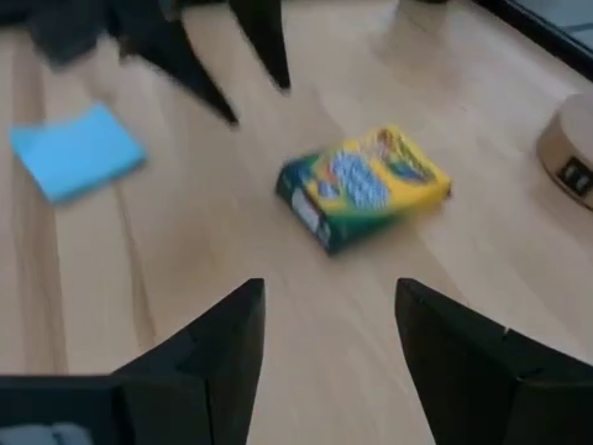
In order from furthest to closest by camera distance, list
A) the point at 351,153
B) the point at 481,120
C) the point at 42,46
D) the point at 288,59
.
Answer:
the point at 288,59 → the point at 481,120 → the point at 351,153 → the point at 42,46

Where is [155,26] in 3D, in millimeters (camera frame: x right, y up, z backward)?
(-72, 99, -202)

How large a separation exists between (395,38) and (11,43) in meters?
0.409

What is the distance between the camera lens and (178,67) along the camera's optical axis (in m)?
0.221

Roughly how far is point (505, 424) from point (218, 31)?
1.533 feet

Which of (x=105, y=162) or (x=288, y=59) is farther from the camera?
(x=288, y=59)

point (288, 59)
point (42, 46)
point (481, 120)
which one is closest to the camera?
point (42, 46)

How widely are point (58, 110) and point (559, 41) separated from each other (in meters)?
0.530

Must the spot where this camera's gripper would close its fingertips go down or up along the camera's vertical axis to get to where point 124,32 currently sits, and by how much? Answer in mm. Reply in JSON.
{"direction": "up", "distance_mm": 114}

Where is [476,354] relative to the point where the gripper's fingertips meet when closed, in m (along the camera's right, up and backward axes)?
(0.021, -0.003, 0.041)

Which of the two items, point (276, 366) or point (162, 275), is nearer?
point (276, 366)

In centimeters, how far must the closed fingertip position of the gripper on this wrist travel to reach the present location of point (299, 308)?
13.9

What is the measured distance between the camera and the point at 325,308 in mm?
245

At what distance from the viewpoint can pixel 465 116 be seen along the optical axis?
0.379 meters

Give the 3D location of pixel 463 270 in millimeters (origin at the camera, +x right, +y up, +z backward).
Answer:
(112, -32, -271)

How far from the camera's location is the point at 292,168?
28.2cm

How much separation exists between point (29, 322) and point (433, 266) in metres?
0.250

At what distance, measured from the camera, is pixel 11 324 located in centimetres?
22.3

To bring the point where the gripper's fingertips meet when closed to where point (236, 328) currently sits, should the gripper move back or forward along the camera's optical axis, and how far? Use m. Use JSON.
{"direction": "back", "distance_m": 0.035}

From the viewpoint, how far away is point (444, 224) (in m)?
0.294

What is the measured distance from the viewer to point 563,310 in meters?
0.257

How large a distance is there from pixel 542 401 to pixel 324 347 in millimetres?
184

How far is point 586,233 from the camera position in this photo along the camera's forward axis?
0.985 feet

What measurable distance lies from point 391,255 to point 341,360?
0.083 metres

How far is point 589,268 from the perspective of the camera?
280mm

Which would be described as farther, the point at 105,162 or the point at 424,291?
the point at 105,162

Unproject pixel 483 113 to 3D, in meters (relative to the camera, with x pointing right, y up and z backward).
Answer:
(0.179, 0.105, -0.386)
